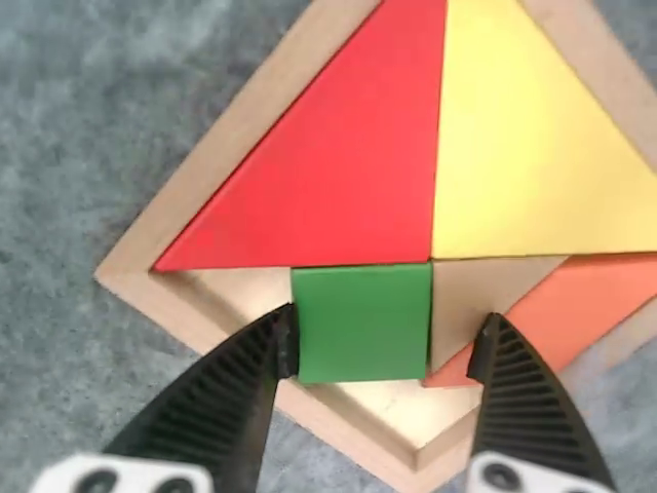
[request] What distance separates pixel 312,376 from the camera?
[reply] I'd say 0.132 m.
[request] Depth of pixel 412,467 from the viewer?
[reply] 0.148 m.
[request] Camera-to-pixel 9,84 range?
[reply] Somewhere near 0.108 m.
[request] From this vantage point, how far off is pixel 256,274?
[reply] Close to 0.125 m.
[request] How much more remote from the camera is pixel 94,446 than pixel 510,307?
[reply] Something like 0.026 m.
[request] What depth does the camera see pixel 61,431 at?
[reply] The camera is 0.148 m from pixel 61,431.
